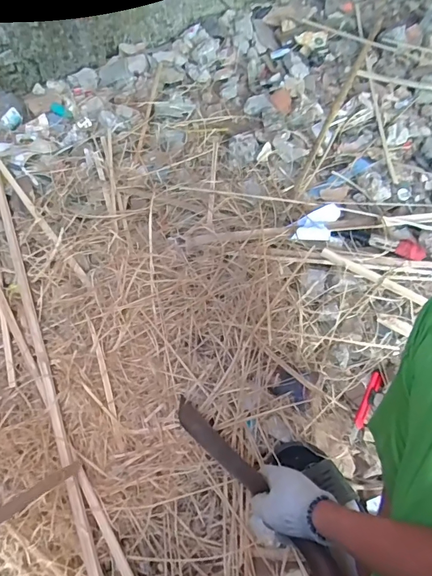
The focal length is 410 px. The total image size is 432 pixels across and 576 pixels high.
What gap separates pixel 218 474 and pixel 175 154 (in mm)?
843

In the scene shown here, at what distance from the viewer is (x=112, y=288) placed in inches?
36.06

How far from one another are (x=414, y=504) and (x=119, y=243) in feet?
2.47

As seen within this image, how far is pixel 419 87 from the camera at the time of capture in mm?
1310

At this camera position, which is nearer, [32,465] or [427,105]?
[32,465]

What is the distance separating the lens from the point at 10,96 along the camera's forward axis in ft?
4.05

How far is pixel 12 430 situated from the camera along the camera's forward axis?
0.80 m

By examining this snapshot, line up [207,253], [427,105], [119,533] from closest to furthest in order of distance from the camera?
[119,533] < [207,253] < [427,105]

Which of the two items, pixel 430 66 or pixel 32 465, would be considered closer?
pixel 32 465

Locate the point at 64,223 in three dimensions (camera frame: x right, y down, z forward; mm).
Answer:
(-375, -161, 1019)

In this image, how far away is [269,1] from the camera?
1.57 m

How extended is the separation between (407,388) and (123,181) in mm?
852

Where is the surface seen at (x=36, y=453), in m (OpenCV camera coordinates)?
(-0.342, 0.315, 0.784)

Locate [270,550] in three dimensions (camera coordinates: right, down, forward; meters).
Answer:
(0.094, 0.451, 0.708)

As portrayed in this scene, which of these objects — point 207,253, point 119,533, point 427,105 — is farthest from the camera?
point 427,105

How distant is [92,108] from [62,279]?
61.0 cm

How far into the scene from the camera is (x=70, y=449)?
0.77 meters

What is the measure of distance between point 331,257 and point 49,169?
31.23 inches

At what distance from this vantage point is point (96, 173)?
3.653 ft

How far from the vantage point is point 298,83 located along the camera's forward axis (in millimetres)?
1341

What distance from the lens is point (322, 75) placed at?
1.38 meters

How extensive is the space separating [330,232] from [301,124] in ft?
1.43

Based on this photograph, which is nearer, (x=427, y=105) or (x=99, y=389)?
(x=99, y=389)
